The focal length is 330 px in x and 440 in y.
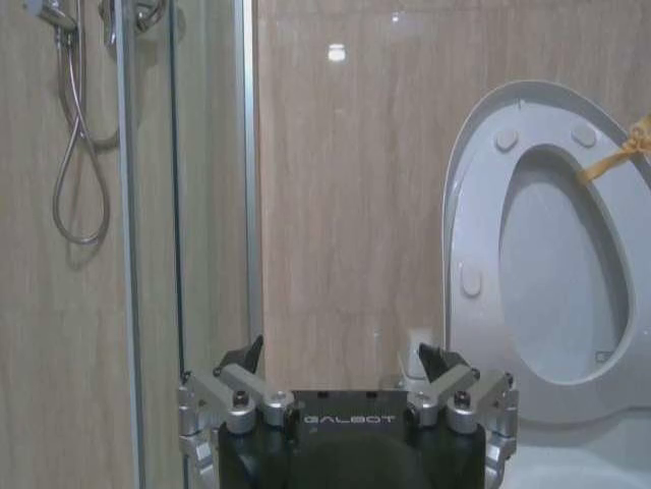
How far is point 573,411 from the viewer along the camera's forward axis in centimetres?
48.7

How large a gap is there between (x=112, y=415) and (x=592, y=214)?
119.5 centimetres

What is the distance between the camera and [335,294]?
0.853 m

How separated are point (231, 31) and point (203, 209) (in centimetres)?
38.7

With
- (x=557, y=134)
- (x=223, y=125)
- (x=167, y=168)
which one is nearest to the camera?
(x=167, y=168)

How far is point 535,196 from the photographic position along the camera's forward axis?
1.968ft

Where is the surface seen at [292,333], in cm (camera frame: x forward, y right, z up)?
(85.5, -8.9, -16.0)

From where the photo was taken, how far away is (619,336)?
0.537 metres

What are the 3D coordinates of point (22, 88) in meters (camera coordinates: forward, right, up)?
(0.919, -0.845, 0.341)

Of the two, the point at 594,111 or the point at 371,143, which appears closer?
the point at 594,111

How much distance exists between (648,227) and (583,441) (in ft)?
0.908

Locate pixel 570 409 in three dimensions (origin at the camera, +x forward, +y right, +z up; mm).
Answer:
(488, 366, -177)

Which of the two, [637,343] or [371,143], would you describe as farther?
[371,143]

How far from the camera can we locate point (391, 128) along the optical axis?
856mm

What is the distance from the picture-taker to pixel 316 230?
2.823 feet

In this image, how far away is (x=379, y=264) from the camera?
0.851m

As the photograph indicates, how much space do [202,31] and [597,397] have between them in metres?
0.816

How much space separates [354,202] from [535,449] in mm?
542

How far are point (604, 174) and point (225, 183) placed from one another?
72.7 centimetres

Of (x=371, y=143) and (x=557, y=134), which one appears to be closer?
(x=557, y=134)

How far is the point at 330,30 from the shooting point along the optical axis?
0.860 metres

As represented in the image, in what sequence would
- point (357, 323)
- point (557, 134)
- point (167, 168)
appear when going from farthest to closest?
point (357, 323) > point (557, 134) > point (167, 168)

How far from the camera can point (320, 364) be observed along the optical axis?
2.789 feet
